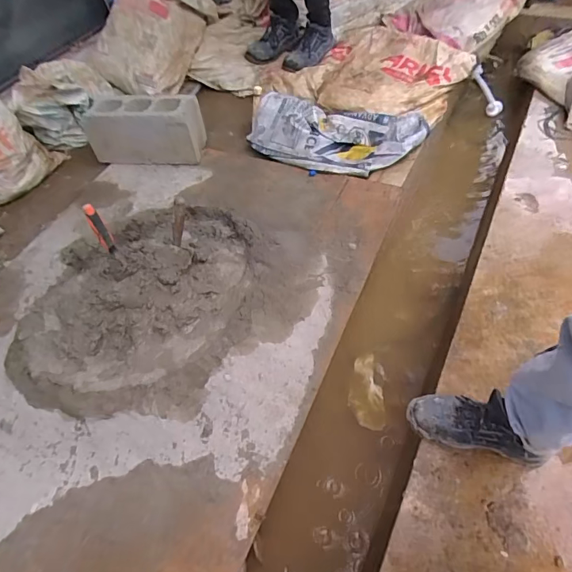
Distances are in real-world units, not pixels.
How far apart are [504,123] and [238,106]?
3.686 feet

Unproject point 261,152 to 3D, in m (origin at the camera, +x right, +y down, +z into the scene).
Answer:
(-0.085, -0.465, 1.485)

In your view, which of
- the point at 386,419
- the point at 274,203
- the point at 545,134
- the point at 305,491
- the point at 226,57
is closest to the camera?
the point at 305,491

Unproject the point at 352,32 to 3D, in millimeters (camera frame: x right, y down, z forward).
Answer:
(282, -1076, 1808)

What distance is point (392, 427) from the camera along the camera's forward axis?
1107 millimetres

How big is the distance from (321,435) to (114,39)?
5.150 ft

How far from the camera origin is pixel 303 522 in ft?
3.21

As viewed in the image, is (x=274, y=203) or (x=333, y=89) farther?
(x=333, y=89)

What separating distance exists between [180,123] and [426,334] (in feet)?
3.36

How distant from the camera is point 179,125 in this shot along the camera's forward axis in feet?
4.54

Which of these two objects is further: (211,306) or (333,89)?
(333,89)

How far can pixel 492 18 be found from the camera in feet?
5.55

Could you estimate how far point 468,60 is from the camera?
64.79 inches

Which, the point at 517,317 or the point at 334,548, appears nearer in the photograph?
the point at 334,548

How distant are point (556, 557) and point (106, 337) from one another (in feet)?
3.36

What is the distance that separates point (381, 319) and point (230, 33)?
1463 millimetres

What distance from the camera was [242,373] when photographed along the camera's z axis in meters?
0.97

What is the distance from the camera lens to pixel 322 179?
4.568 ft

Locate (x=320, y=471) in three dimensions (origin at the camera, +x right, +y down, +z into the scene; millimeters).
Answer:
(86, 457, 1050)

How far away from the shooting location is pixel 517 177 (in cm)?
140.3

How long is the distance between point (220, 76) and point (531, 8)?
1507 mm

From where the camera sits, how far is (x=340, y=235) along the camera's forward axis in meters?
1.25

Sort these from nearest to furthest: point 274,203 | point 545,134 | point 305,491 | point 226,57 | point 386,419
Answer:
1. point 305,491
2. point 386,419
3. point 274,203
4. point 545,134
5. point 226,57
